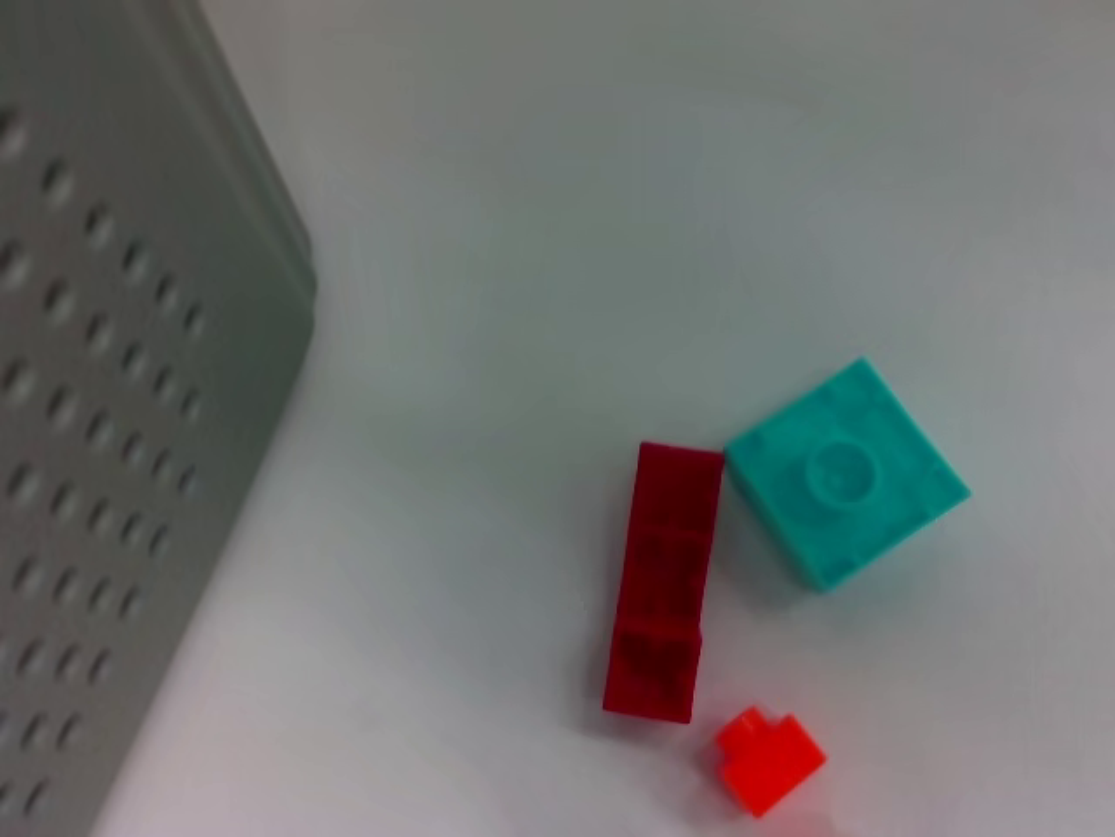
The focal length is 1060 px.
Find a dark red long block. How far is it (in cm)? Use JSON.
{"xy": [664, 585], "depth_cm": 19.4}
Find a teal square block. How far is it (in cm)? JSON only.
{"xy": [845, 475], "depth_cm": 19.5}
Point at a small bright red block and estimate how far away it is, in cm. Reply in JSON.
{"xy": [767, 761], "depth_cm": 18.0}
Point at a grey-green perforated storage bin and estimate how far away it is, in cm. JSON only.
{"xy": [122, 436], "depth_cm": 14.7}
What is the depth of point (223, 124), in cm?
15.3
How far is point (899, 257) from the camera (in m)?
0.22
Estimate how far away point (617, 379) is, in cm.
21.2
